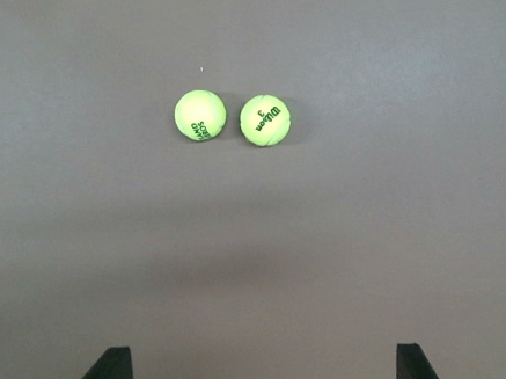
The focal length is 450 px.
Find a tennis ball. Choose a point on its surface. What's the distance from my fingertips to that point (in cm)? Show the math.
Where the fingertips would meet: pixel (265, 352), depth ≈ 16.4 cm
Tennis ball: pixel (200, 113), depth ≈ 58.4 cm
Ahead = object depth - fingertip depth = 58.4 - 16.4 = 42.0 cm
Right of the fingertips ≈ -11.1 cm
Down from the fingertips ≈ -15.9 cm
Distance = sqrt(ahead^2 + right^2 + down^2) = sqrt(42.0^2 + (-11.1)^2 + (-15.9)^2) = 46.3 cm
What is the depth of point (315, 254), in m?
0.670
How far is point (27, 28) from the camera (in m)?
0.636
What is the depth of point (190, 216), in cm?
66.8
